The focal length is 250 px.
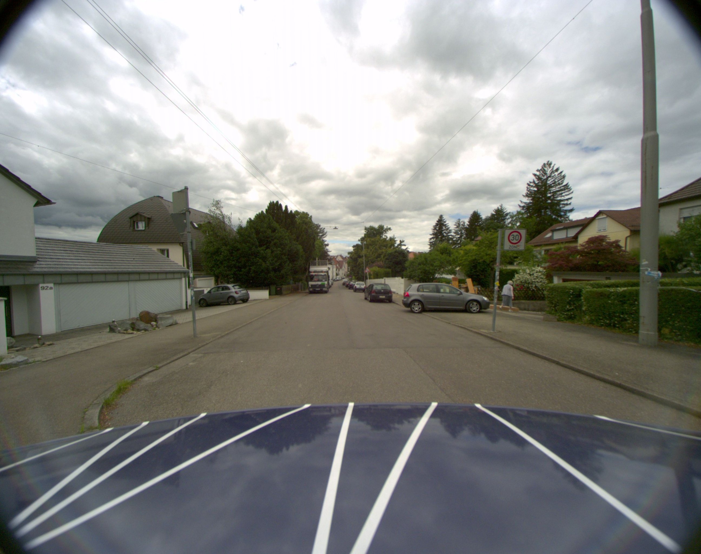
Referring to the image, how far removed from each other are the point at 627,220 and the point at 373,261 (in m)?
36.5

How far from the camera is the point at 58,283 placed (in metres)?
10.6

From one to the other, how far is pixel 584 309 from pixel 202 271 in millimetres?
29723

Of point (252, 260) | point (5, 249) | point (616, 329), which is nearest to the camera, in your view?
point (616, 329)

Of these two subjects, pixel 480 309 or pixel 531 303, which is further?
pixel 531 303

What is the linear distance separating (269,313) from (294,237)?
50.0ft

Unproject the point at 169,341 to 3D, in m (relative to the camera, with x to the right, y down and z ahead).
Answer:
(-5.16, 1.75, 6.97)

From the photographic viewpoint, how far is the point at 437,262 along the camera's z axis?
19197mm

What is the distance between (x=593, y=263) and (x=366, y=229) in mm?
49087

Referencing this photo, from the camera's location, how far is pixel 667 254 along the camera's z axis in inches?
545

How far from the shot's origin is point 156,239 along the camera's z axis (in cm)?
2421

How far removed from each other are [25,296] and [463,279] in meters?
25.9

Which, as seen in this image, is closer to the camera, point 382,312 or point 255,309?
point 382,312

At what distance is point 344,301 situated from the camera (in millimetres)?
19424

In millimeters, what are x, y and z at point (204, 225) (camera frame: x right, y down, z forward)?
(-14723, -5432, 24521)

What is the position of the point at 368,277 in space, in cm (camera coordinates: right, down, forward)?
(342, -45, 5069)

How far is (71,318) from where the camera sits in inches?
438

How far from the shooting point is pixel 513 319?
9.75m

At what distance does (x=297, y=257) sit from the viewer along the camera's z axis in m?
25.5

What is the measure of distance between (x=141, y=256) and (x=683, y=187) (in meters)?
41.0

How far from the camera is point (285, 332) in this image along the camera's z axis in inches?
323

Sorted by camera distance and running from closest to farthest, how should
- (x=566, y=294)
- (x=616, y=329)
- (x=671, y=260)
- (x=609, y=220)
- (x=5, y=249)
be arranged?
1. (x=616, y=329)
2. (x=566, y=294)
3. (x=5, y=249)
4. (x=671, y=260)
5. (x=609, y=220)

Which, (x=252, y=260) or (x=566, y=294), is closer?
(x=566, y=294)
